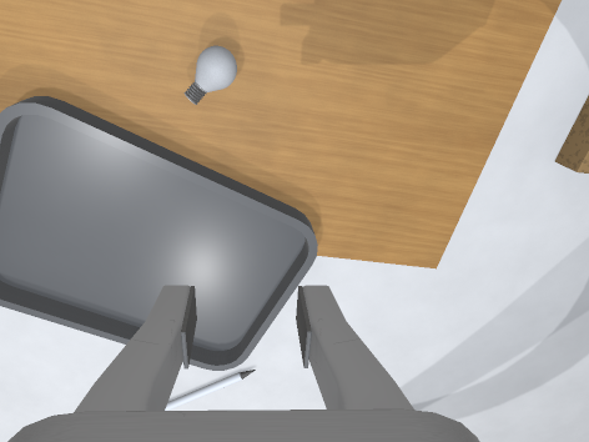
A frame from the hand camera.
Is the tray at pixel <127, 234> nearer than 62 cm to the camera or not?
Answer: yep
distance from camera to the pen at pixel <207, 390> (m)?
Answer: 0.430 m
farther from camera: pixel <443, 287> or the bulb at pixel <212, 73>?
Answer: pixel <443, 287>
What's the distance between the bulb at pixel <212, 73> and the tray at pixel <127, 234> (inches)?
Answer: 6.2 in
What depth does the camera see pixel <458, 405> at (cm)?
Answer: 50.8 cm
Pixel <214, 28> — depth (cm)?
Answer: 27.5 cm
